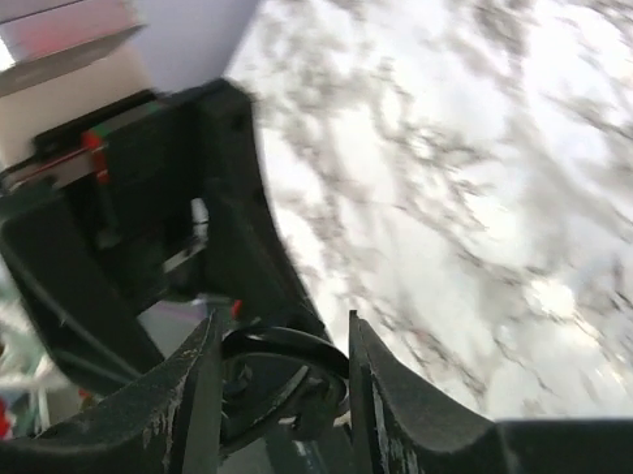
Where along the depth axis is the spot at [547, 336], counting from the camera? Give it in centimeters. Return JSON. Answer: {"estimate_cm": 34.6}
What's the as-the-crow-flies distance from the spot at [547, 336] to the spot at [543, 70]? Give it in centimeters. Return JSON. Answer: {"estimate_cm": 18.7}
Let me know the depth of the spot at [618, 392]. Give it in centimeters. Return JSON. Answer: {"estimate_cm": 30.9}
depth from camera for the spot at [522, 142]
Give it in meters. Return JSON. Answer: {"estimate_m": 0.374}
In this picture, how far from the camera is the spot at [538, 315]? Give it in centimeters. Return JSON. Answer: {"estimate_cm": 35.2}
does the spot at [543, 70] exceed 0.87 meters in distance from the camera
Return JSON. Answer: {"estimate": false}
